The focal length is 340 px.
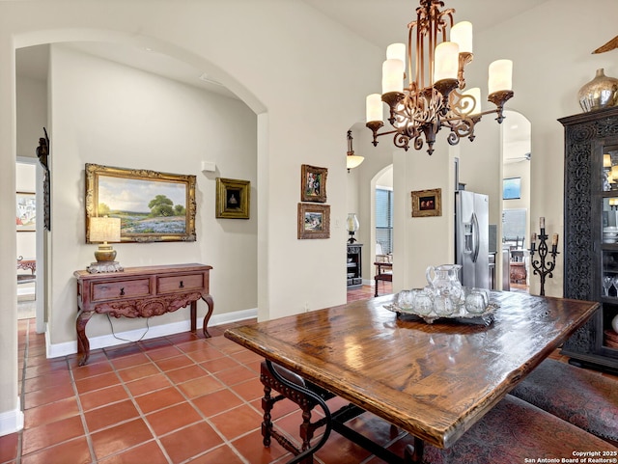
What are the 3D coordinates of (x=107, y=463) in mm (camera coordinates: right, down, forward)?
(-1041, 1198, 1747)

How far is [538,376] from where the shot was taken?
1617 millimetres

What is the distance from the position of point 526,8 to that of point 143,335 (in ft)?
17.4

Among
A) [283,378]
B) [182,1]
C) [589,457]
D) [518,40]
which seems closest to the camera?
[589,457]

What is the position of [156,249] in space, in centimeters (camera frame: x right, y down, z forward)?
(-173, 20, 384)

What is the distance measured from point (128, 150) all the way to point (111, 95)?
23.0 inches

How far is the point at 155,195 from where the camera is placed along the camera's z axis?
3.83 meters

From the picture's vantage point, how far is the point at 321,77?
11.4ft

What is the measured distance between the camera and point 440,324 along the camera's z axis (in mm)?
1647

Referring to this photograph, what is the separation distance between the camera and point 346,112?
12.2ft

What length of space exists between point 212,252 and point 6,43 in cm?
274

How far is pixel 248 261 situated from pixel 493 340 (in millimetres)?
3575

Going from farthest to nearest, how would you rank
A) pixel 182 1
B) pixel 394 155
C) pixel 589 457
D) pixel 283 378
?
pixel 394 155, pixel 182 1, pixel 283 378, pixel 589 457

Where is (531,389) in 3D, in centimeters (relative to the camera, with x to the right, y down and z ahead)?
(101, 71, 153)

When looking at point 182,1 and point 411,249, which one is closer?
point 182,1

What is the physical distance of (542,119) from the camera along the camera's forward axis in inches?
133

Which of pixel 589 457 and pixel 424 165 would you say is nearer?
pixel 589 457

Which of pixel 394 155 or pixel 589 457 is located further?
pixel 394 155

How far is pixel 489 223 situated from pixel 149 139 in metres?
5.29

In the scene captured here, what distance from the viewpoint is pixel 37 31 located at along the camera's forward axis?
2031mm

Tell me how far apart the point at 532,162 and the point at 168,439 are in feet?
12.9

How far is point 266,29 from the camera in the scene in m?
3.04

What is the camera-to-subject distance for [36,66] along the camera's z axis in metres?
3.53
